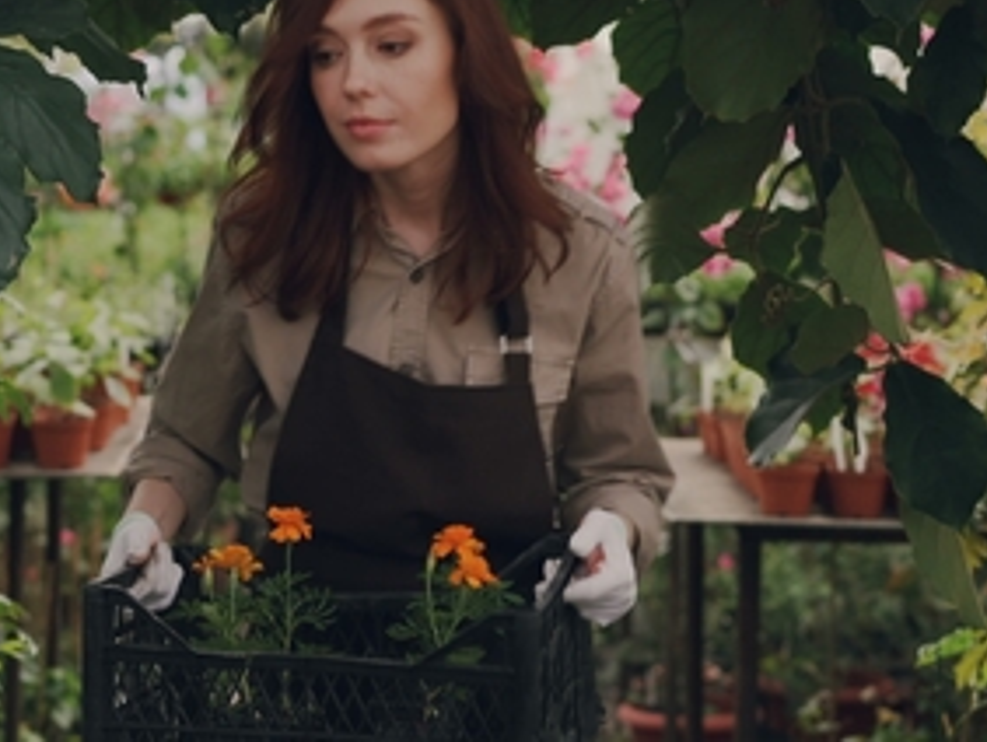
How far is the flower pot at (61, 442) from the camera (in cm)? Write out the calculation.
Edges: (30, 433), (92, 433)
Real span ≈ 10.6 cm
Span in the image = 92 - 30 = 62 px
Focal length ≈ 2440 px
Distance from the camera = focal length · real span / span in the image = 2440 · 10.6 / 62 = 417.2 cm
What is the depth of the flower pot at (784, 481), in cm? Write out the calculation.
Edges: (747, 467), (821, 467)
Real span ≈ 11.7 cm
Span in the image = 821 - 747 = 74 px
Distance from the camera = focal length · real span / span in the image = 2440 · 11.7 / 74 = 385.8 cm
